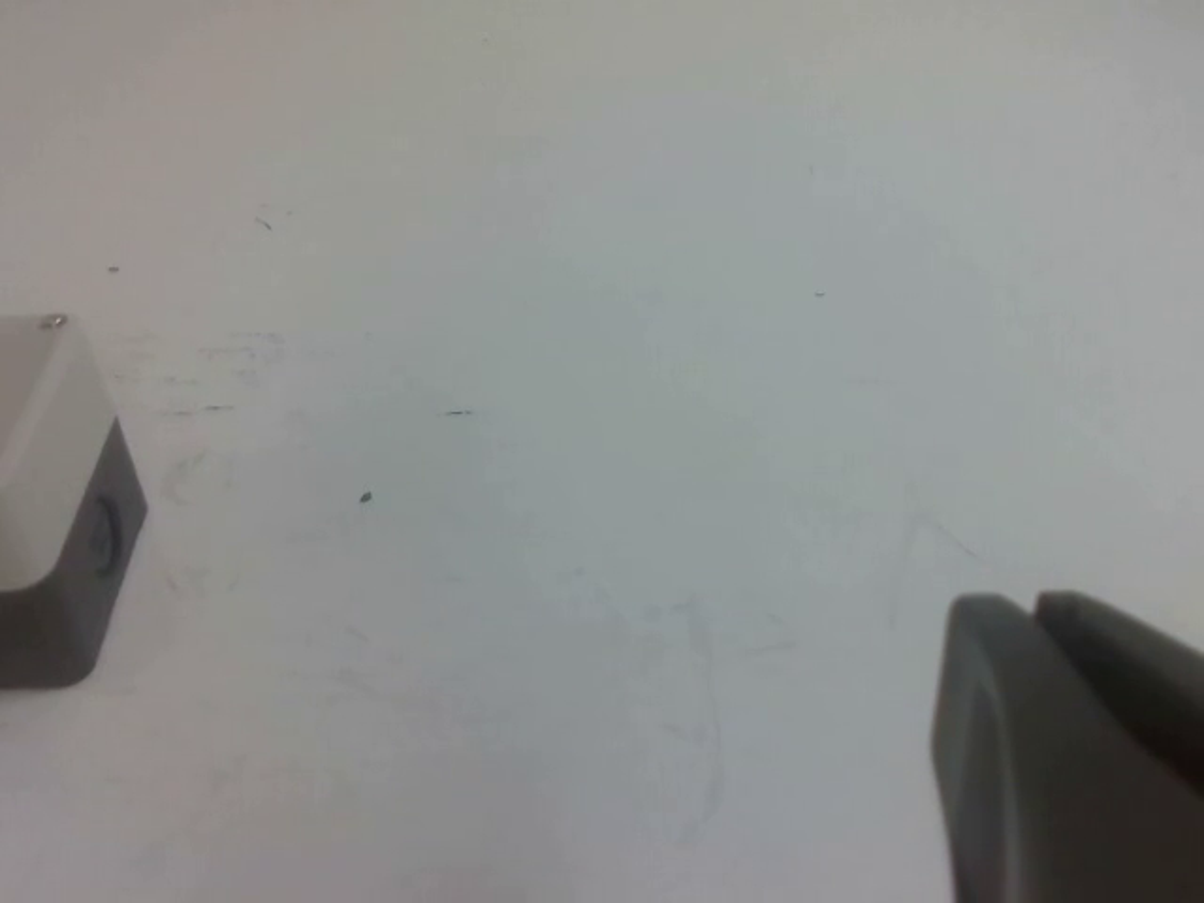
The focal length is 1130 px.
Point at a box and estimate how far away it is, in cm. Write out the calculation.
Pixel: (55, 497)
Edges: (73, 322), (73, 683)
Apparent size = 683 - 322 = 361 px
Physical size ≈ 9.0 cm
Distance = focal length * physical size / apparent size = 1130 * 9.0 / 361 = 28.2 cm
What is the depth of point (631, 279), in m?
0.419
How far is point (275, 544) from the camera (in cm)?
31.8
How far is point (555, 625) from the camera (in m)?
0.292
